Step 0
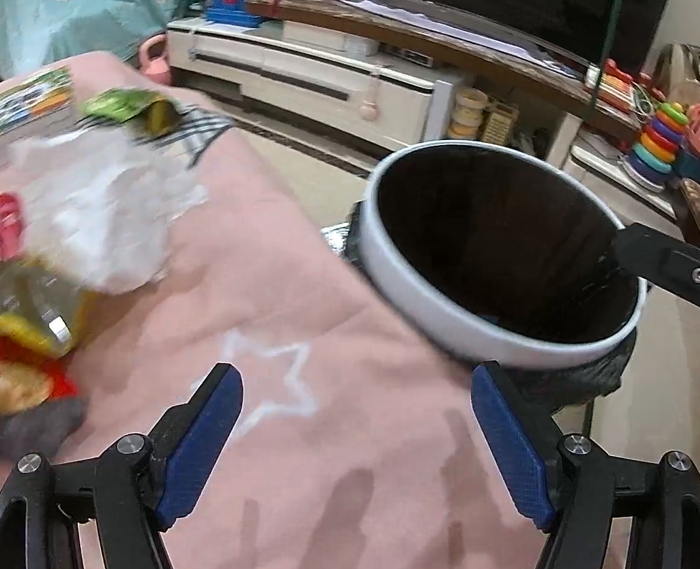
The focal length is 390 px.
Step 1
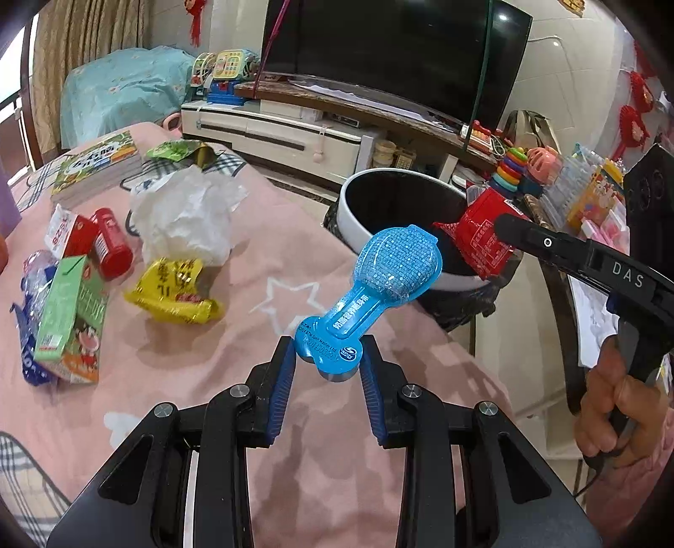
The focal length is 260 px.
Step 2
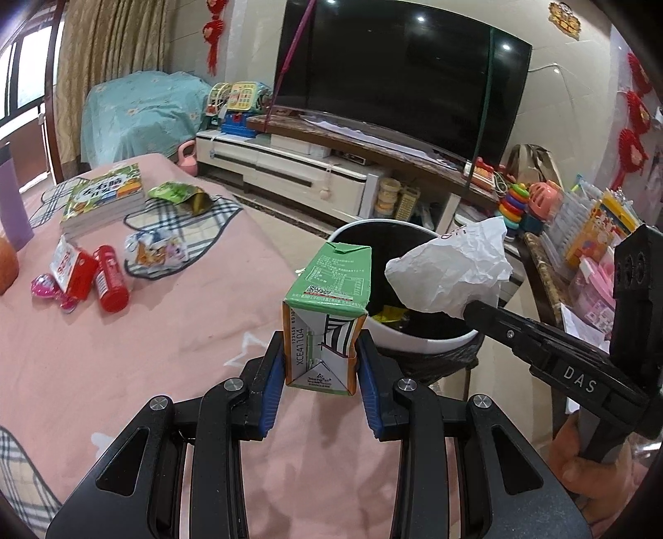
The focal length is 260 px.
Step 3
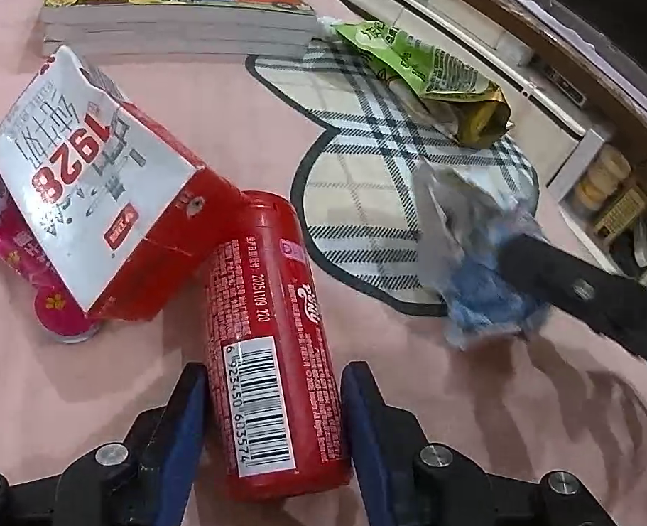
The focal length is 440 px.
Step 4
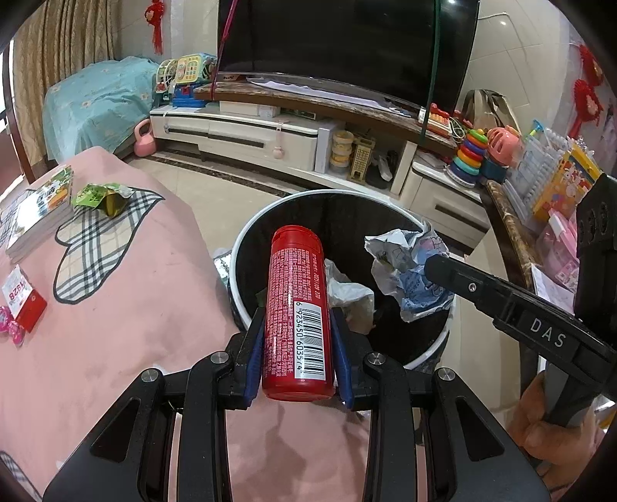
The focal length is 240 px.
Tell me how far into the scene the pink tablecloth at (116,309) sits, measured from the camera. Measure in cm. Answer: 16.8cm.
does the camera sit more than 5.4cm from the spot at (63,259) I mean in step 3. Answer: Yes.
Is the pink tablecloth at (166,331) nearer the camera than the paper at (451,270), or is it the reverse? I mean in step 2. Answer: the paper
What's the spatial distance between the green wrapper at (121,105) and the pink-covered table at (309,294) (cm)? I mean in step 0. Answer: That's roughly 26.2cm.
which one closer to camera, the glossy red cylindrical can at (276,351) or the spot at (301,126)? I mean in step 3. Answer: That's the glossy red cylindrical can at (276,351).
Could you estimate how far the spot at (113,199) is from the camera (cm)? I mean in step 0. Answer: The depth is 15.0cm.
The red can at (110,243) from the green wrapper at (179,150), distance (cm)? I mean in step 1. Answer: Looks like 19.4cm.
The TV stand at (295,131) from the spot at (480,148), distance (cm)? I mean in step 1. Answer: Best guess: 80.1cm.
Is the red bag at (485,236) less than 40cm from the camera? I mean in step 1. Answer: Yes.
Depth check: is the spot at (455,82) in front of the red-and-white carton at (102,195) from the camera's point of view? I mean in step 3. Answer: No.
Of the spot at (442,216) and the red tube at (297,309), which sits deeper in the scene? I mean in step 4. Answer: The spot at (442,216) is further away.
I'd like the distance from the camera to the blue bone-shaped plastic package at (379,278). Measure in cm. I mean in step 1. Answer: It's 12.9cm away.
